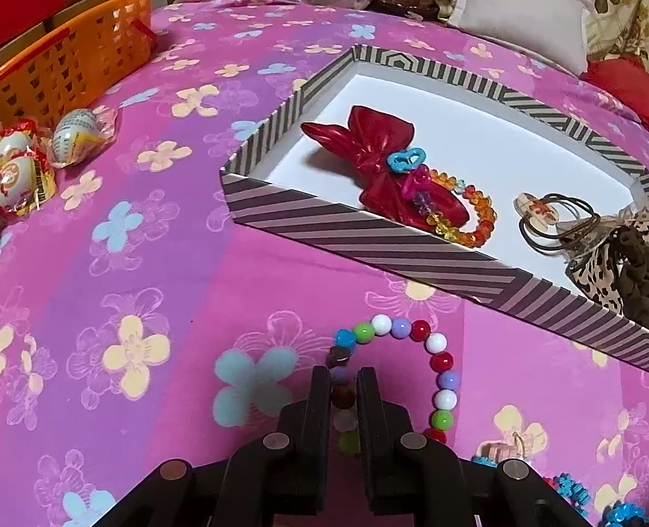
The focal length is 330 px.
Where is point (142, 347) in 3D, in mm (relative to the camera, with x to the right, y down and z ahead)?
(-88, 38, 139)

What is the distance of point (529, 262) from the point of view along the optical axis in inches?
6.87

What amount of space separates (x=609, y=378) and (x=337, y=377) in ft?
0.531

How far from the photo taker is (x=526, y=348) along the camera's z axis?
145 mm

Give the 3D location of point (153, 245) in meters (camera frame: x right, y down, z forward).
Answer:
(-0.098, -0.012, 0.174)

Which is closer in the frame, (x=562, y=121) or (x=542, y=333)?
(x=542, y=333)

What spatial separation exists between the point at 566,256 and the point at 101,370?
0.282 metres

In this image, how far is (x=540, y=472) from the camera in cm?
10.8

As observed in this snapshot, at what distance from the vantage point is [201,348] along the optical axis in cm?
14.1

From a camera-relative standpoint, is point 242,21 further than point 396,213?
Yes

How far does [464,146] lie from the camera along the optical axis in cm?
23.6

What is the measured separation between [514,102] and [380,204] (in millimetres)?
217

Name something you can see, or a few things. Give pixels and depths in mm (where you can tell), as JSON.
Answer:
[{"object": "striped box", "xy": [373, 241], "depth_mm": 151}, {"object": "amber bead bracelet", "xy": [475, 216]}, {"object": "red bow", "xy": [383, 162], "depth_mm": 185}, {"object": "orange basket", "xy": [59, 71]}, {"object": "round-bead bracelet", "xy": [421, 362]}, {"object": "pink flowered cloth", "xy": [129, 281], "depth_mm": 160}]

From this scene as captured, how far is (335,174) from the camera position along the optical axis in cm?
20.6

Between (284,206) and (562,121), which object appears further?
(562,121)

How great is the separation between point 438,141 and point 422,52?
0.841ft

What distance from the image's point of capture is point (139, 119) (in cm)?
25.1

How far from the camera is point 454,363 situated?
140mm
